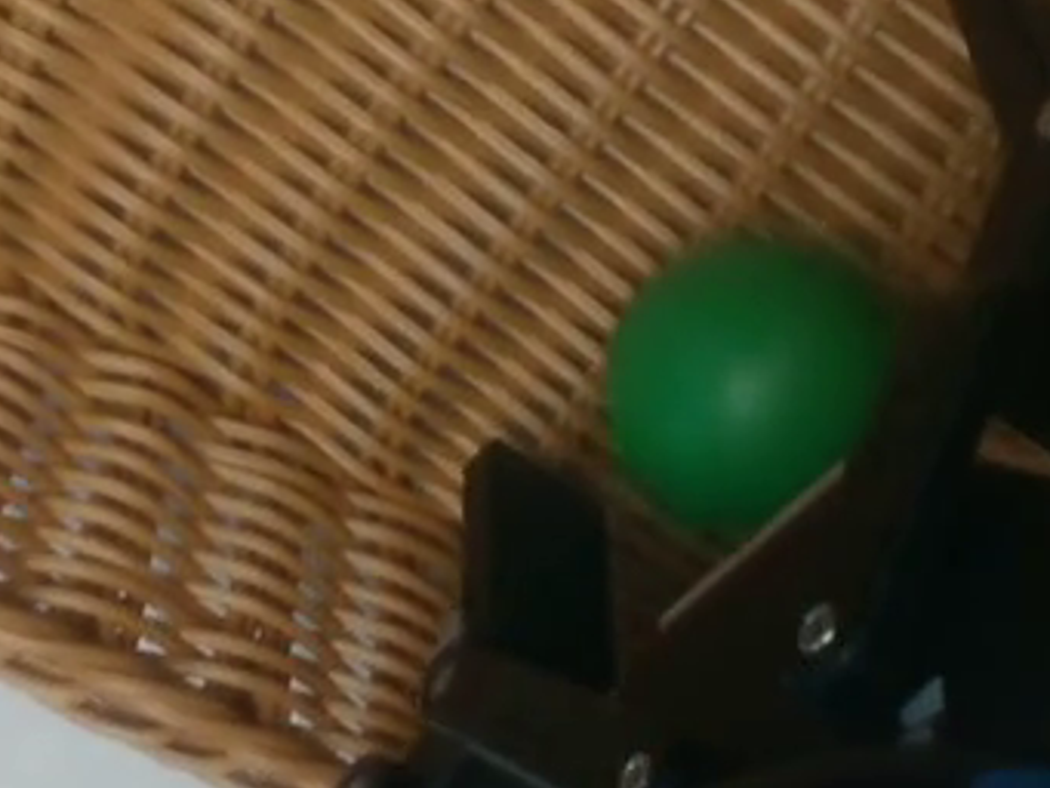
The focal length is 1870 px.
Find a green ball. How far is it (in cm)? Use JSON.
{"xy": [749, 380], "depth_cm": 25.2}
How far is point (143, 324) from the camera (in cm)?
29.6
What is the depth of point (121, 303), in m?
0.293
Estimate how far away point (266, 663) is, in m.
0.279
